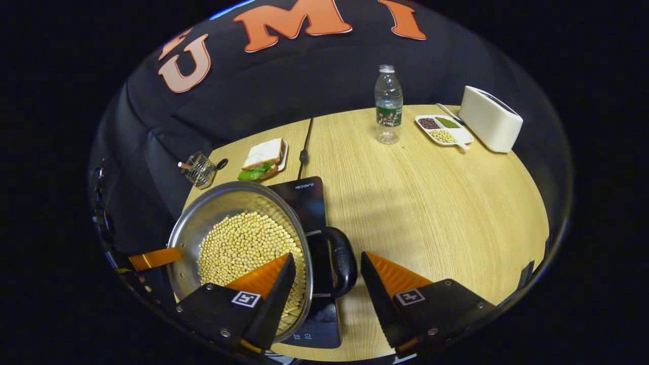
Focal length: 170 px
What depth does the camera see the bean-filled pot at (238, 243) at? 8.9 in
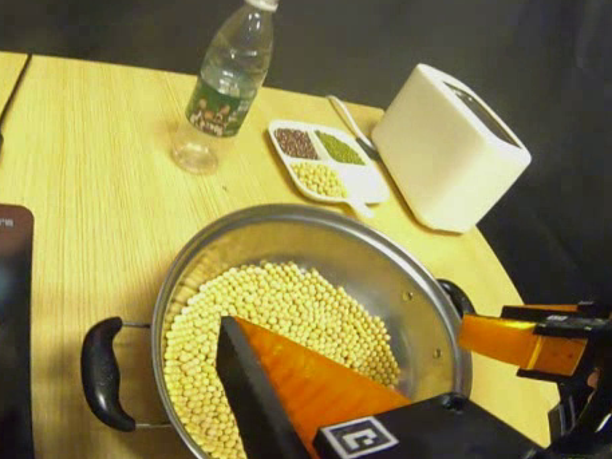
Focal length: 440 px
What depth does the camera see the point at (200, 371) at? 10.3 in
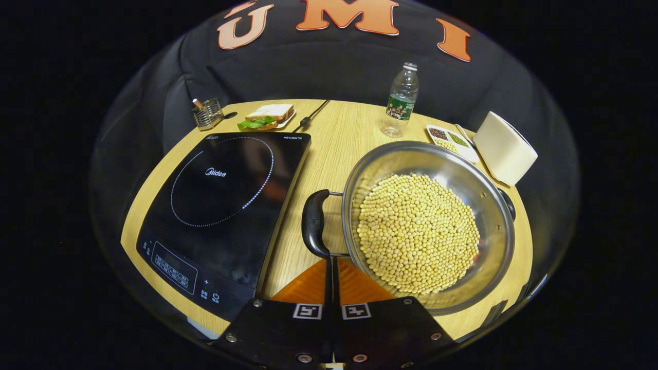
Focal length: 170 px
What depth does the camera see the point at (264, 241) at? 6.3 in
